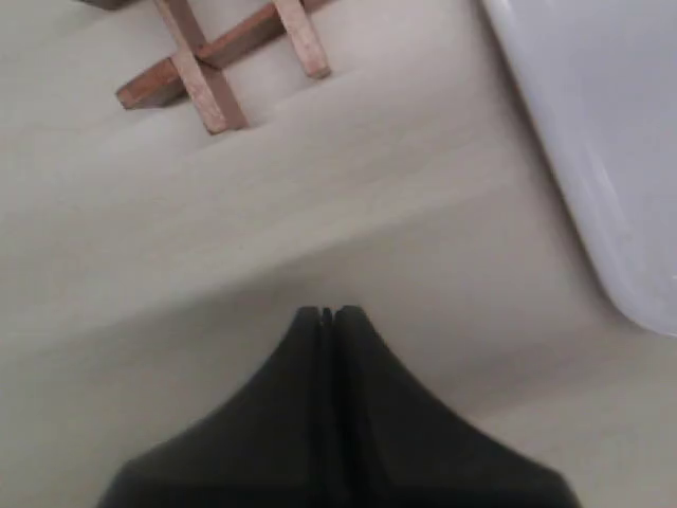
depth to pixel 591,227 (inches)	6.4
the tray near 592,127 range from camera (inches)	6.2
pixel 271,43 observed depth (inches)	6.3
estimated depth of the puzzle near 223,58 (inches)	6.1
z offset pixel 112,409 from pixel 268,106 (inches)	1.1
